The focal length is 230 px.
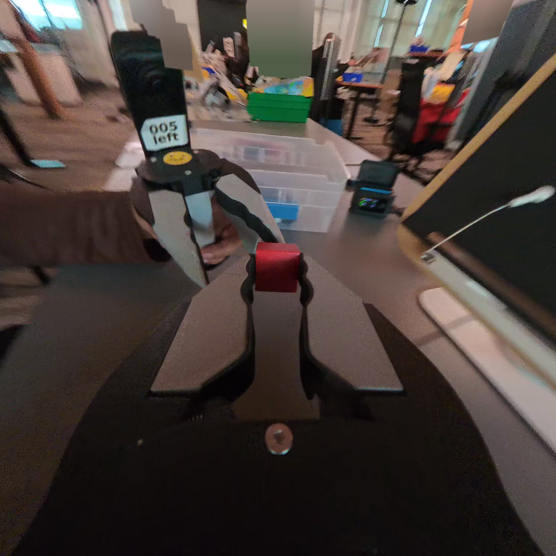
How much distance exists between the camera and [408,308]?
0.995ft

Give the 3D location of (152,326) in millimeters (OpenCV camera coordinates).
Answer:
(-136, 53, 253)

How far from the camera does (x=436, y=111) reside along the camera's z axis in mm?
1985

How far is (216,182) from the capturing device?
0.703 ft

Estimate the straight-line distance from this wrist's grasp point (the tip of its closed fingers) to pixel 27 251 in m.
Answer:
0.337

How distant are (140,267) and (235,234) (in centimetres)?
15.6

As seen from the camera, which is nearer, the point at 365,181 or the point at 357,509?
the point at 357,509

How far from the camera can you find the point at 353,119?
12.740 ft

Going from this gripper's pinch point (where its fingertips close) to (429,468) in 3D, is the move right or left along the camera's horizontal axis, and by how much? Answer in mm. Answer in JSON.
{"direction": "right", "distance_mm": 30}

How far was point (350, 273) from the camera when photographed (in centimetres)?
34.6

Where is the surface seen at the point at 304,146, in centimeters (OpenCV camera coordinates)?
(5.6, -27.9, 49.5)

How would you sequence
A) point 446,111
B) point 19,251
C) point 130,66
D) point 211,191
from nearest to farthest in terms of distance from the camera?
1. point 130,66
2. point 211,191
3. point 19,251
4. point 446,111

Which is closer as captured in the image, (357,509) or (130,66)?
(357,509)

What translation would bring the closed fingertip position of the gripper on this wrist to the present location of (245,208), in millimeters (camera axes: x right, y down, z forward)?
(-26, -42, 36)

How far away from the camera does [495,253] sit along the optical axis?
0.666 ft

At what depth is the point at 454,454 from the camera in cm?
5.1

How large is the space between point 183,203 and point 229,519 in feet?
0.614

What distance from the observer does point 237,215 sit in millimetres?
201

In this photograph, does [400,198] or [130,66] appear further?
[400,198]

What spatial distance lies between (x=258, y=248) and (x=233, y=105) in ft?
4.941

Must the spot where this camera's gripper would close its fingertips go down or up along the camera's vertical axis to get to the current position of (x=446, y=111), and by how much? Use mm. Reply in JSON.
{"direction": "up", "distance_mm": 1284}

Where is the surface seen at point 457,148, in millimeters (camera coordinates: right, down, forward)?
(516, -372, 672)

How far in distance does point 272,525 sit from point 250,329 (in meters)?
0.049

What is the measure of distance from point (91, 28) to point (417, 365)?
7054 millimetres

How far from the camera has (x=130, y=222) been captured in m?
0.289

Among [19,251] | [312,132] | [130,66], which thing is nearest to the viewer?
[130,66]

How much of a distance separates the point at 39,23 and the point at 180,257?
7001 millimetres
